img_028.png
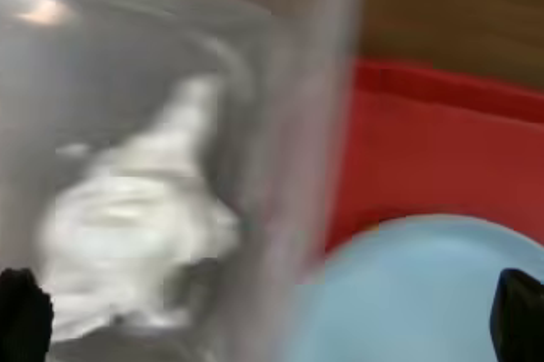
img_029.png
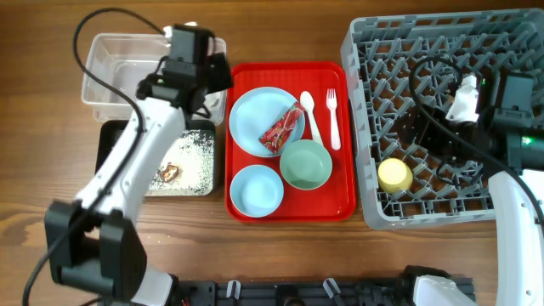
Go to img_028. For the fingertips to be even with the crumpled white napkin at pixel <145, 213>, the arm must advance 101 millimetres.
